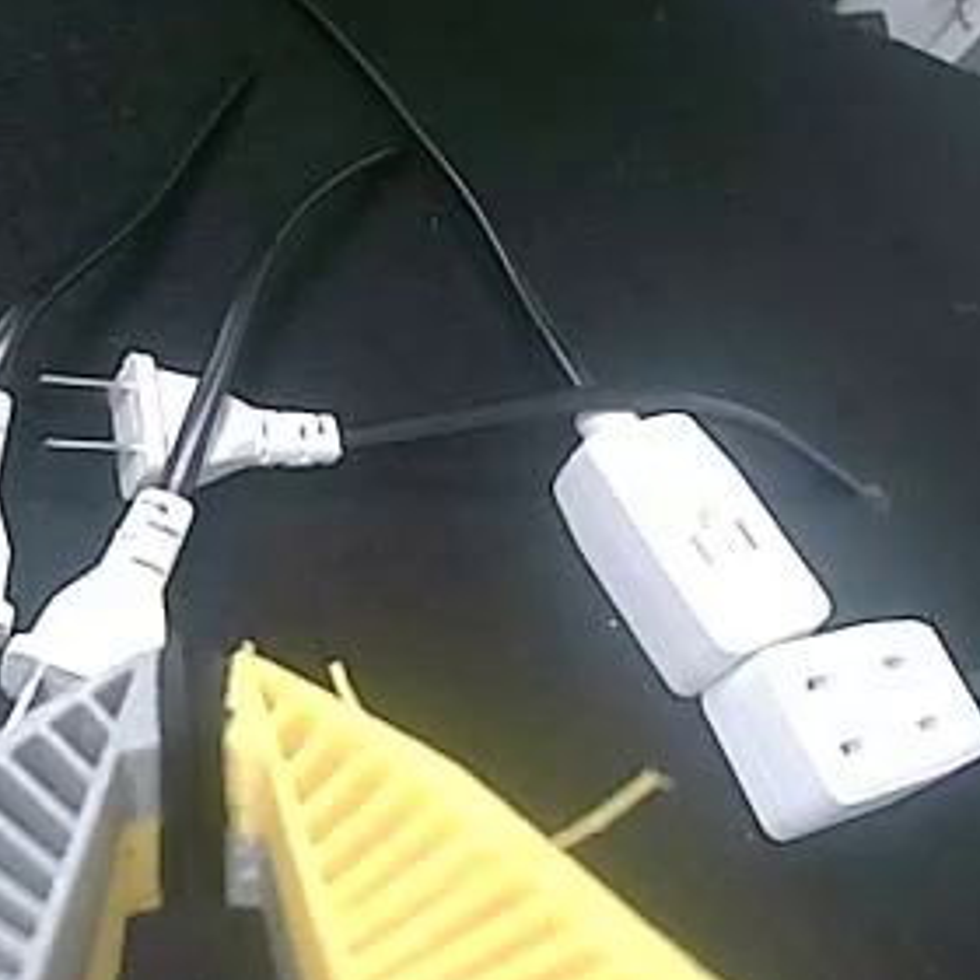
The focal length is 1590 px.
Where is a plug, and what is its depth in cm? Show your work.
Position in the image: (834, 722)
Edges: (806, 638), (887, 800)
Size in pixels = √((887 - 806)² + (800 - 638)²) = 181 px
Real size ≈ 2.9 cm
Distance = focal length · real size / size in pixels = 1590 · 2.9 / 181 = 25.5 cm
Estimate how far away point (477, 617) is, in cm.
27.8
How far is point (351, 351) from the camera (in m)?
0.304
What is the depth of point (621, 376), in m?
0.329
